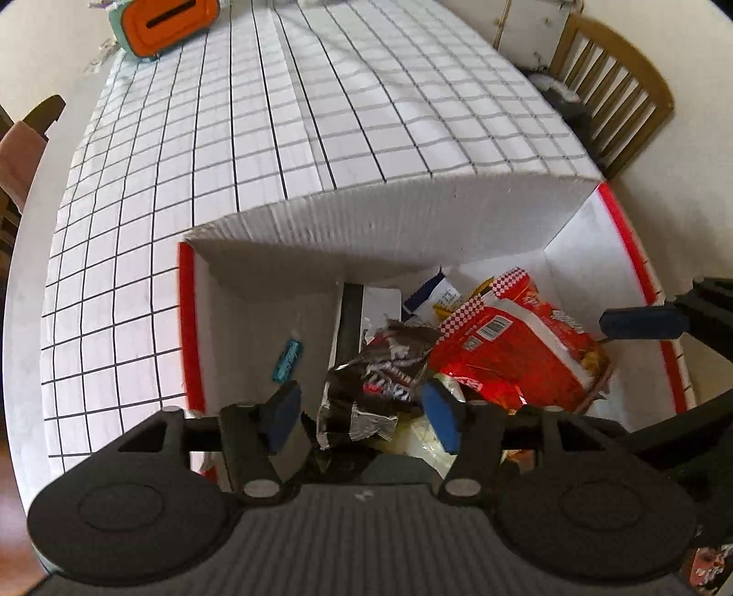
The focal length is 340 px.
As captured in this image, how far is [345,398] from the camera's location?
197 mm

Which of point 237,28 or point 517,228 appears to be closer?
point 517,228

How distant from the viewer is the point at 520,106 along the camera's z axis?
0.365 meters

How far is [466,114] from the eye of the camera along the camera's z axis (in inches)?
13.84

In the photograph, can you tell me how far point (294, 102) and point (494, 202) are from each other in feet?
0.939

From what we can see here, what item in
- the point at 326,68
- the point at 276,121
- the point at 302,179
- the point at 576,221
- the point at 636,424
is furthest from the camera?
the point at 326,68

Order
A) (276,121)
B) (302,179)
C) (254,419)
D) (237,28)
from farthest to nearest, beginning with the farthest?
(237,28) → (276,121) → (302,179) → (254,419)

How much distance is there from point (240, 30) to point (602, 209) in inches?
24.80

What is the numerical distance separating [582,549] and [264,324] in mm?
251

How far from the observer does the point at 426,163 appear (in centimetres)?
32.1

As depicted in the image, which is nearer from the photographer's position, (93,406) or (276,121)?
(93,406)

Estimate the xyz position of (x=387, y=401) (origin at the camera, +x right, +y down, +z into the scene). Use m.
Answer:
(0.014, 0.056, 0.193)

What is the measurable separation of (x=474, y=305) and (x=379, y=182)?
16.2 cm

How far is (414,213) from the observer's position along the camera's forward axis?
20.3 cm

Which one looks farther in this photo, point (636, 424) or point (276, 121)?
point (276, 121)

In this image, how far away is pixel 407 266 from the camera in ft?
0.863

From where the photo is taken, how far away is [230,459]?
2.73 inches

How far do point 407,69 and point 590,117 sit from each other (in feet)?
2.688

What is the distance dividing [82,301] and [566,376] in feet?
1.369

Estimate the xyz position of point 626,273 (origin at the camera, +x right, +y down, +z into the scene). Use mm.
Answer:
(178, -21, 180)

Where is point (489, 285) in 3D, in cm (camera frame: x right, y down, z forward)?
(8.8, -1.4, 22.6)

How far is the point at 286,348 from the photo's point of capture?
0.806ft

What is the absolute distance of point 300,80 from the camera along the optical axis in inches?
14.65
